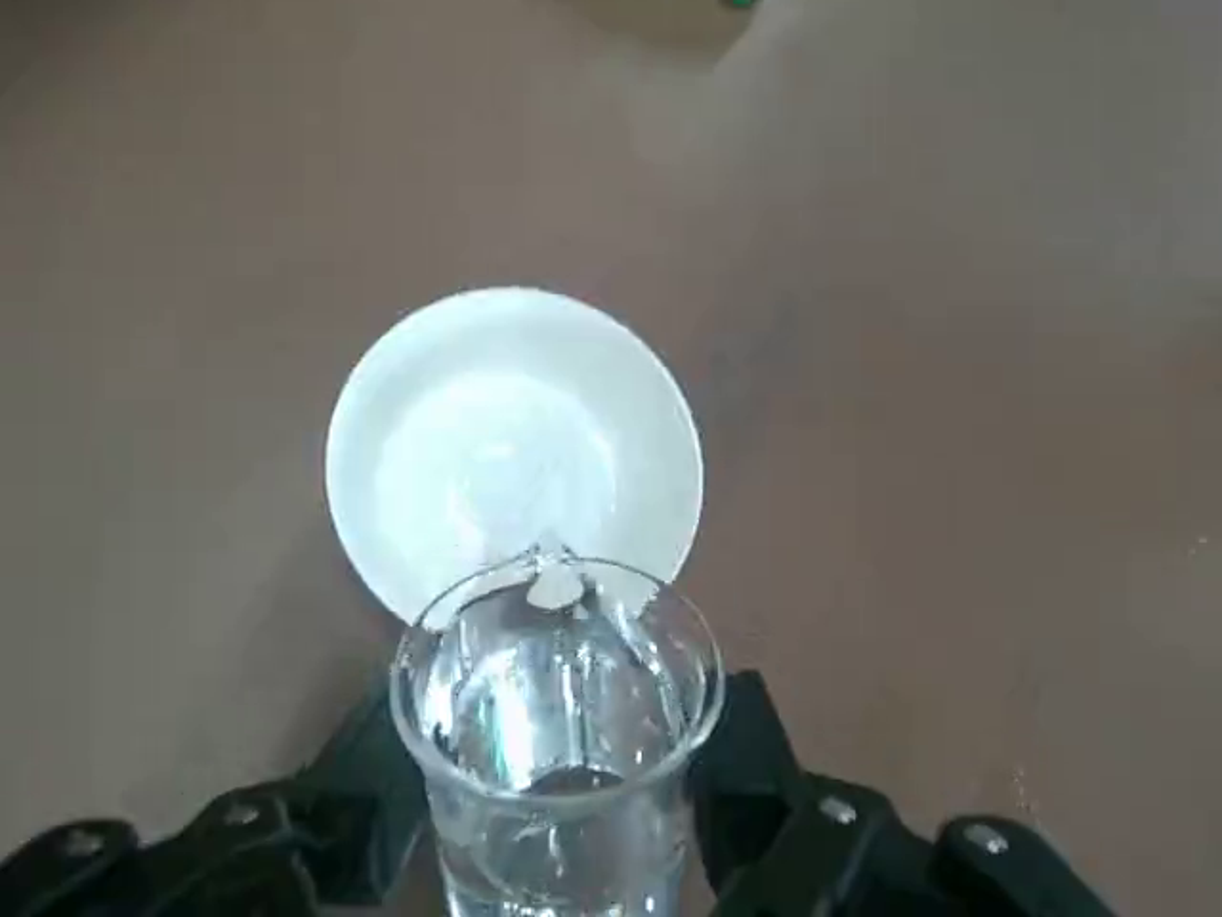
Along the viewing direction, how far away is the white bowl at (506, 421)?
The distance from the camera to the white bowl at (506, 421) is 268 mm.
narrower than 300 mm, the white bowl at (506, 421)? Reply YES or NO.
YES
